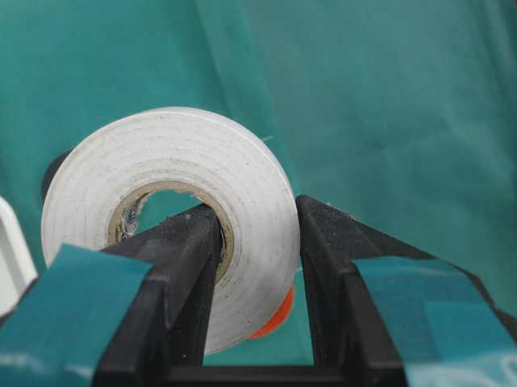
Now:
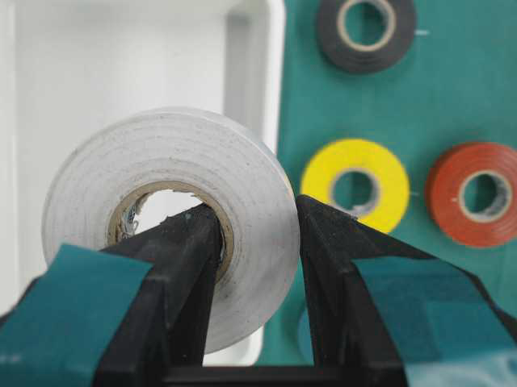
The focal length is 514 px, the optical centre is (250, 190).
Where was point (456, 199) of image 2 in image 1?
hidden
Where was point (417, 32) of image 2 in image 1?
hidden
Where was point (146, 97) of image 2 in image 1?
out of view
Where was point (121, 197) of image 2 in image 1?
moved
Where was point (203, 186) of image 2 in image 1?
moved
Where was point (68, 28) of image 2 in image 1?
out of view
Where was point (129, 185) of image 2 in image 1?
moved
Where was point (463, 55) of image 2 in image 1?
hidden
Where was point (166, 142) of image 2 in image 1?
moved
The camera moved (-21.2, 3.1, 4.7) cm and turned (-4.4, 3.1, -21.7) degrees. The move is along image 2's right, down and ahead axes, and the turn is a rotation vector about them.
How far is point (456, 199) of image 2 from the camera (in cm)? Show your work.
In image 1: hidden, so can't triangulate
Estimated depth ≈ 36.1 cm
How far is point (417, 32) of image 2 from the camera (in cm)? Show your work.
In image 1: hidden, so can't triangulate
Estimated depth ≈ 36.2 cm
